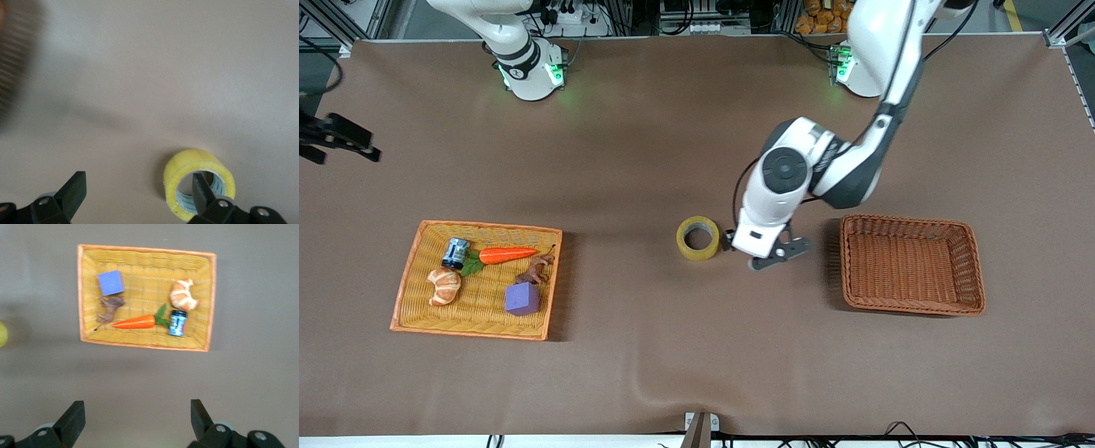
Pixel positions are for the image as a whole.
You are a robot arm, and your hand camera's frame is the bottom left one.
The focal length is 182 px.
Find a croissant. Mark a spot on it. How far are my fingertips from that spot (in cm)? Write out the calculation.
Where the fingertips would meet: pixel (138, 402), depth ≈ 16.4 cm
Croissant: pixel (184, 294), depth ≈ 54.8 cm
Forward = object depth - fingertip depth = 54.8 - 16.4 = 38.4 cm
Right of the fingertips ≈ 11.3 cm
Down from the fingertips ≈ -18.8 cm
Distance = sqrt(forward^2 + right^2 + down^2) = sqrt(38.4^2 + 11.3^2 + (-18.8)^2) = 44.2 cm
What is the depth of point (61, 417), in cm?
12.0
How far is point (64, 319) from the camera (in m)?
0.611
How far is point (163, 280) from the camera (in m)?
0.581
